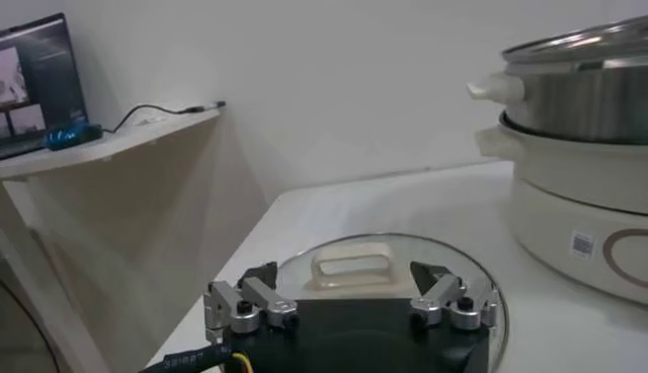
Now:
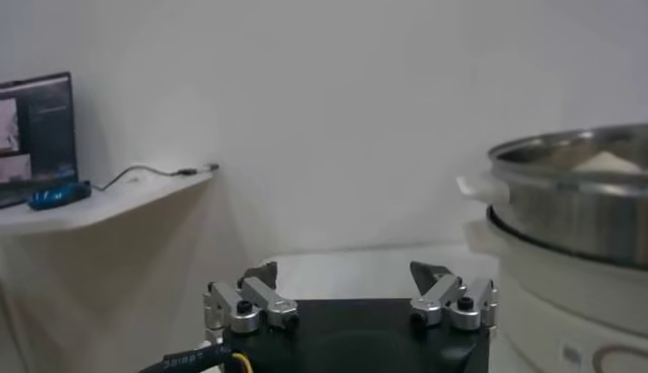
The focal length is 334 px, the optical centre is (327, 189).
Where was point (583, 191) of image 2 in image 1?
[607, 67]
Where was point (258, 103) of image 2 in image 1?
[260, 32]
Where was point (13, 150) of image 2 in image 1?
[19, 101]
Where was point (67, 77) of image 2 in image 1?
[61, 19]
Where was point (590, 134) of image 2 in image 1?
[620, 27]
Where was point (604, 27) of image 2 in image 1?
out of view
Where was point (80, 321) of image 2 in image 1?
[113, 262]
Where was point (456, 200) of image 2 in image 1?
[470, 121]
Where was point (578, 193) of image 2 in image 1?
[601, 71]
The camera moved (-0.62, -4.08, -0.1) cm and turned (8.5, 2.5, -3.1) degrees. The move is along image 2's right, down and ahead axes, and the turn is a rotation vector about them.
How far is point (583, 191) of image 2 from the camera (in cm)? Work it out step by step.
Same point in image 1: (607, 67)
Lens distortion: small
With the camera's turn undone = (607, 67) rotated by (-8.5, -2.5, 3.1) degrees = (578, 137)
Shift in y = 137 - 191 = -54 px
Pixels from centre = 137 - 189 = -52 px
Depth = (focal length * move down - pixels from centre * move ahead) / shift = (334 * (-4.08) - (-52) * (-0.1)) / (-54) = (-1362.72 - 5.2) / (-54) = -1367.92 / (-54) = 25.3 cm
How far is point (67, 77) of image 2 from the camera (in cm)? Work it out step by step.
Same point in image 1: (61, 19)
Lens distortion: small
With the camera's turn undone = (61, 19) rotated by (-8.5, -2.5, 3.1) degrees = (63, 59)
Shift in y = 59 - 77 = -18 px
Pixels from centre = 59 - 189 = -130 px
Depth = (focal length * move down - pixels from centre * move ahead) / shift = (334 * (-4.08) - (-130) * (-0.1)) / (-18) = (-1362.72 - 13) / (-18) = -1375.72 / (-18) = 76.4 cm
